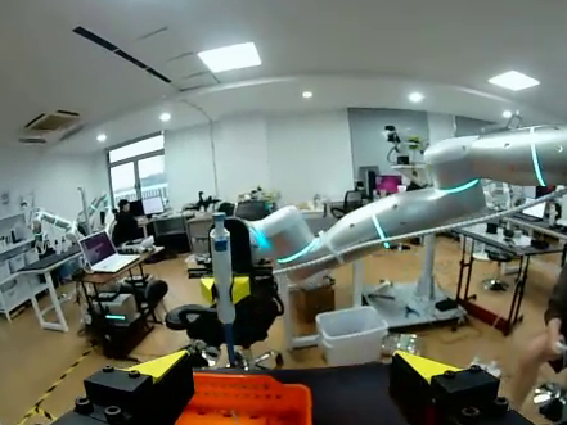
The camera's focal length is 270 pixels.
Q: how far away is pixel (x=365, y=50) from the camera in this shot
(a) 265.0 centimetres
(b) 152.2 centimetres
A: (a)
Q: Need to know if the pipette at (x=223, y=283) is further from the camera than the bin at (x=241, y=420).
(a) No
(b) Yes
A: (a)
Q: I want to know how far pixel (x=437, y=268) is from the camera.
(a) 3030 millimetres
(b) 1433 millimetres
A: (a)
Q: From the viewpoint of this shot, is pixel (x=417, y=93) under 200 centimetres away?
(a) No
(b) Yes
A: (a)
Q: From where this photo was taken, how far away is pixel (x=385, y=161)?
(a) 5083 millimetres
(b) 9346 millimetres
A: (a)
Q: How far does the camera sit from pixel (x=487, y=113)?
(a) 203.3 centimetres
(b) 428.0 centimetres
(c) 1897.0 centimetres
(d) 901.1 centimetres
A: (b)
